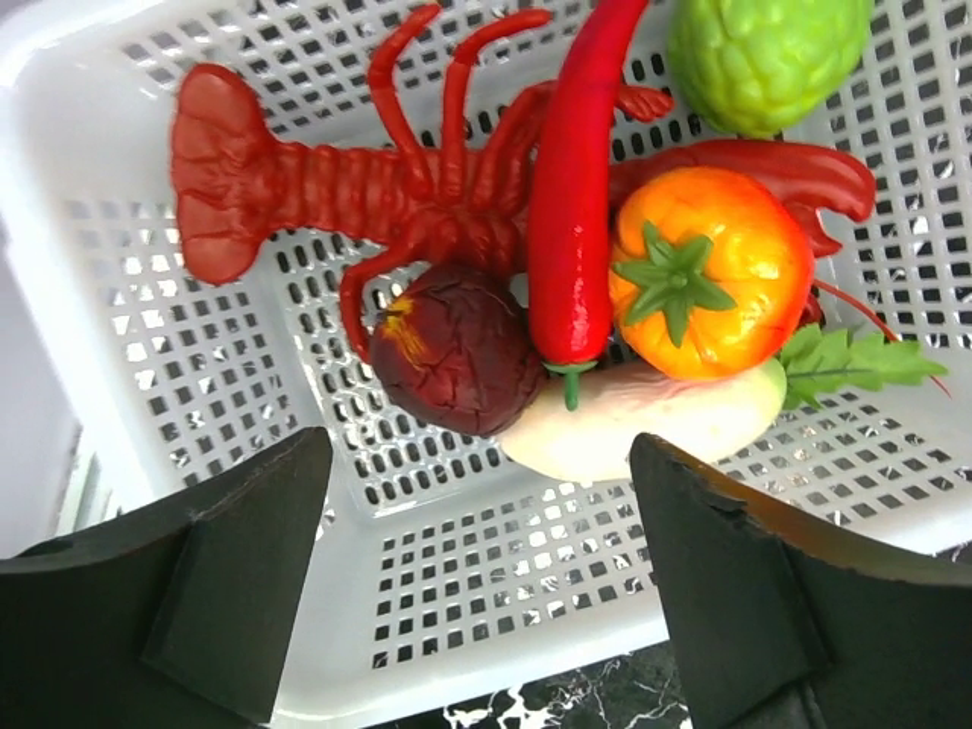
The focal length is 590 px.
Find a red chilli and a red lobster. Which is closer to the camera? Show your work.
Red chilli: at (568, 236), depth ≈ 21.4 cm
Red lobster: at (450, 204), depth ≈ 24.2 cm
Compare the depths: 21.4 < 24.2
Closer to the camera: red chilli
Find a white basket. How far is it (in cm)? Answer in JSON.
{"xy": [471, 576], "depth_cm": 25.9}
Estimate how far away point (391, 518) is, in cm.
30.8
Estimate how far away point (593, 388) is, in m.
0.257
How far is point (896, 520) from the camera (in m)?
0.216
